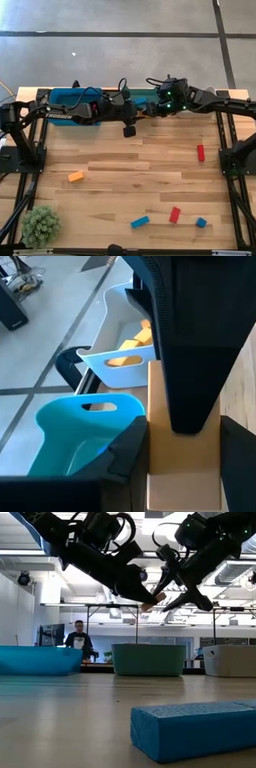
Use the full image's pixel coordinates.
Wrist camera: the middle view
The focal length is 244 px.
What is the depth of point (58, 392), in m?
1.780
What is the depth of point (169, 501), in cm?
9.1
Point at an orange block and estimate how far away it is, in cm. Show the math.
Pixel: (183, 476)
Edges: (149, 435), (219, 435)
Size in the image = 219 - 149 = 70 px
Real size ≈ 2.7 cm
Depth = focal length × real size / size in the image = 244 × 2.7 / 70 = 9.4 cm
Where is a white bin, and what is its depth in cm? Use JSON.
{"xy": [116, 363], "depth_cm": 34.7}
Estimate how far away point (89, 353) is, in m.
0.373
